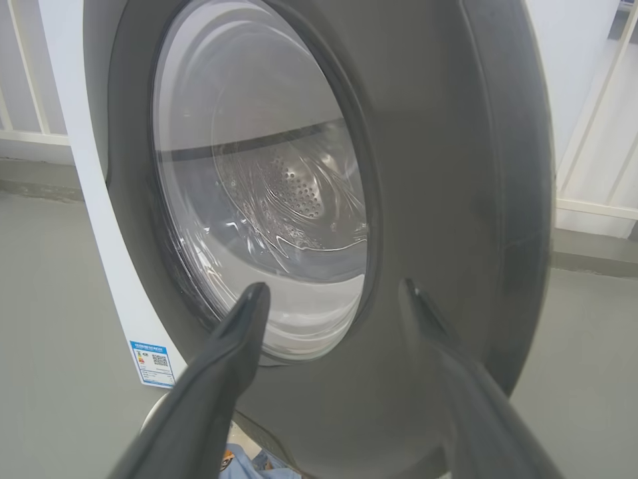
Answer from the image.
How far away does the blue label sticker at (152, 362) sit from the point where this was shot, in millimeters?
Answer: 567 millimeters
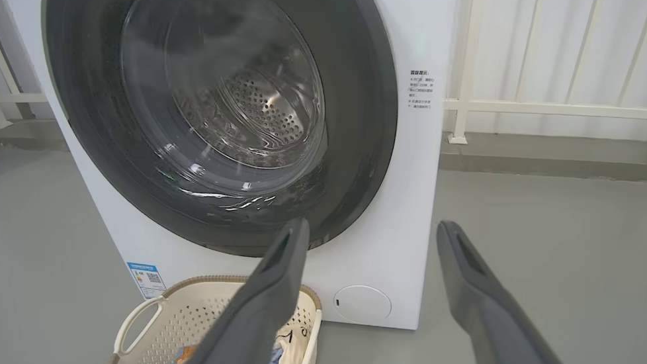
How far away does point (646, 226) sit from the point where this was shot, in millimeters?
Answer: 789 millimeters
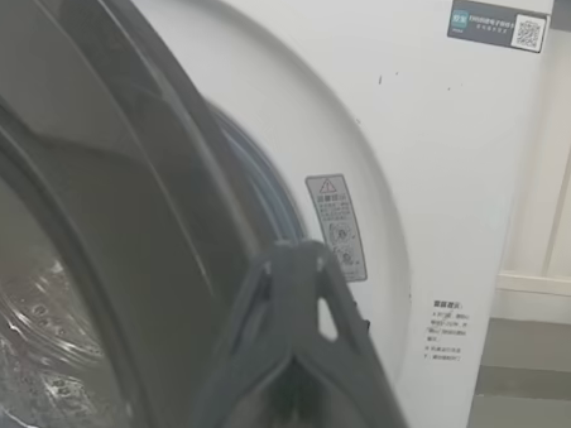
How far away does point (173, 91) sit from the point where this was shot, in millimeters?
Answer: 150 millimeters
